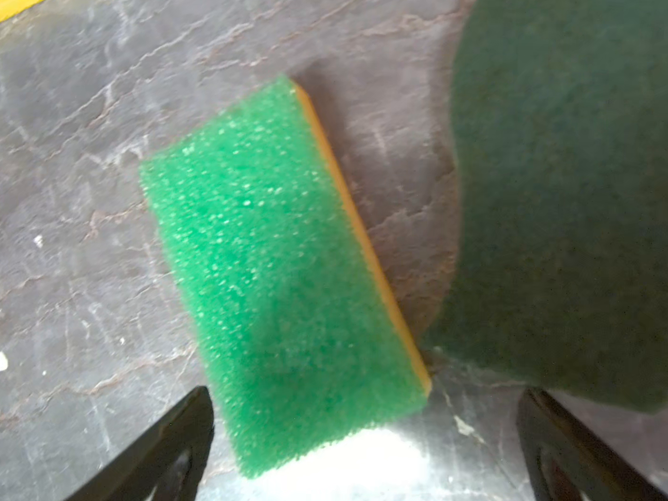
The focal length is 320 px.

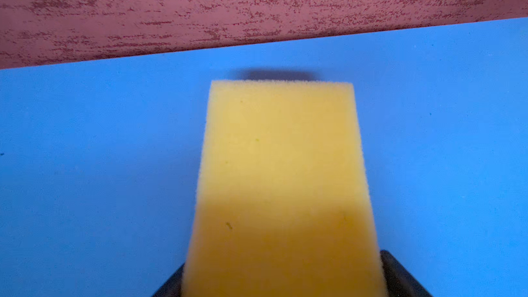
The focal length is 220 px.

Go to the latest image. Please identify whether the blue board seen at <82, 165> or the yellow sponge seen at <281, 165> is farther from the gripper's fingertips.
blue board
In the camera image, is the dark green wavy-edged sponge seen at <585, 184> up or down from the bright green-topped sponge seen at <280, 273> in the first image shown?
up
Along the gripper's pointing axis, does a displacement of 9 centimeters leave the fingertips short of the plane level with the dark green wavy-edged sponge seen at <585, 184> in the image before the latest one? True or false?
False
